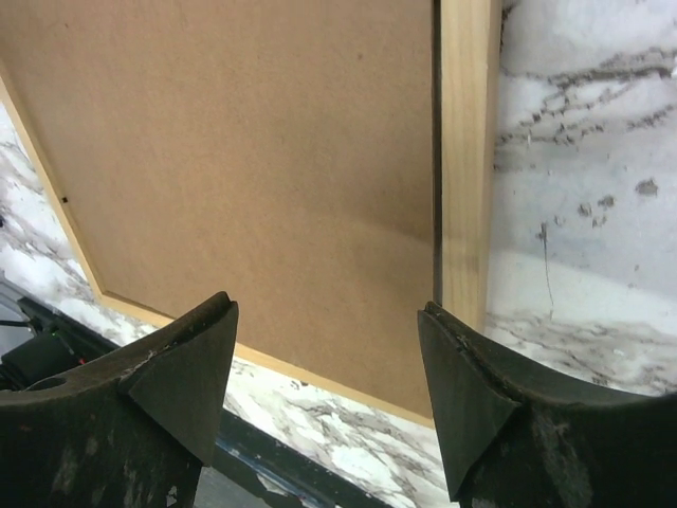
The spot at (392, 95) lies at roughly 6in from the camera.
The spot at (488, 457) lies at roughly 3in from the camera.
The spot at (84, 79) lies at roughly 10in from the camera.
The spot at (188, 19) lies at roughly 7in from the camera.
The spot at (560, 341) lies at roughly 7in from the camera.
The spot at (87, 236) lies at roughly 13in from the camera.
